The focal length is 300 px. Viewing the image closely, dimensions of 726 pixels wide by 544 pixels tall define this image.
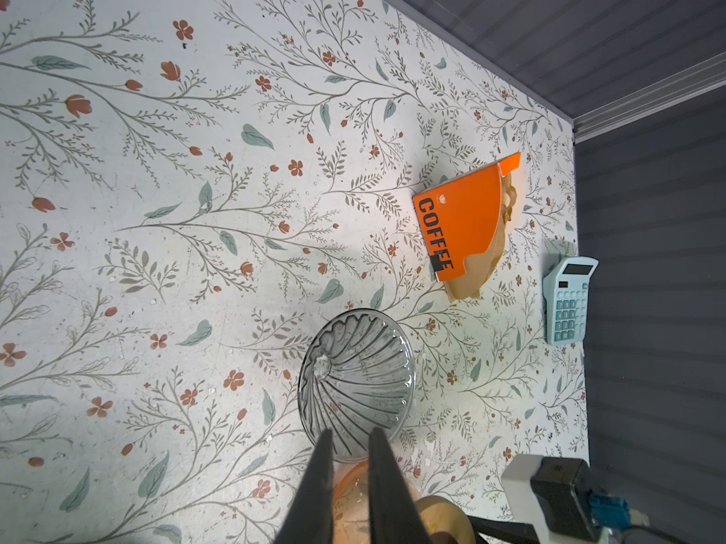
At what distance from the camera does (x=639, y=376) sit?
609 mm

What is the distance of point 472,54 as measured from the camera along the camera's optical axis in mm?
493

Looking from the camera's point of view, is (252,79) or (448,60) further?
(448,60)

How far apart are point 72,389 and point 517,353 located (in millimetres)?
539

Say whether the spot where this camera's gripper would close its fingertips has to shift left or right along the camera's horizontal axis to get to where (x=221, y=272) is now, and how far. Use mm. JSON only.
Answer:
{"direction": "left", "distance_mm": 121}

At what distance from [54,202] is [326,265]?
218 millimetres

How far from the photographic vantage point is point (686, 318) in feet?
1.85

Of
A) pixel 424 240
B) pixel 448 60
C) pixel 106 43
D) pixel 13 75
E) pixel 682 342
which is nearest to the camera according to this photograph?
pixel 13 75

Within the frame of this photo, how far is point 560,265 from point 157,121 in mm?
582

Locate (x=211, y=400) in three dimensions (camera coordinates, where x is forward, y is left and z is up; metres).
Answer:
(0.255, 0.130, -0.103)

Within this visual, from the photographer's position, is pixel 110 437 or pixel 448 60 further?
pixel 448 60

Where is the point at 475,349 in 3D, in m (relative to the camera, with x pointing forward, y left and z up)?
(0.445, -0.159, -0.104)

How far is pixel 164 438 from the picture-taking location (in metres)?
0.23

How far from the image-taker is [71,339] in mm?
209

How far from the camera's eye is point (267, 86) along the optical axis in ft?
0.99

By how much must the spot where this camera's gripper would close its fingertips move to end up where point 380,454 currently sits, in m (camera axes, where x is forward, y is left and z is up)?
(-0.012, -0.009, 0.006)

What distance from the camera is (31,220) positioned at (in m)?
0.20

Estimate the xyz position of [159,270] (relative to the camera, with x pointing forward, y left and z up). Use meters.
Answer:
(0.242, 0.166, 0.001)

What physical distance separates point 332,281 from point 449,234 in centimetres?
15.2

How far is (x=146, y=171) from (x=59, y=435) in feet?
0.62

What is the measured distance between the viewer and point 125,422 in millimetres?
222

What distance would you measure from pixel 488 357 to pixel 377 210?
265mm

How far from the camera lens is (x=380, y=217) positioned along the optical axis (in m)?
0.37

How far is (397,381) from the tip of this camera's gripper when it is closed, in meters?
0.19

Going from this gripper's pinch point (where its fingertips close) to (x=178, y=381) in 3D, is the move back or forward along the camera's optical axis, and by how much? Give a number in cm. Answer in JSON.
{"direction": "forward", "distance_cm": 14.9}

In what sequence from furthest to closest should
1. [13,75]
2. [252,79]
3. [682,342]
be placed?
[682,342], [252,79], [13,75]

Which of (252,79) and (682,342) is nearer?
(252,79)
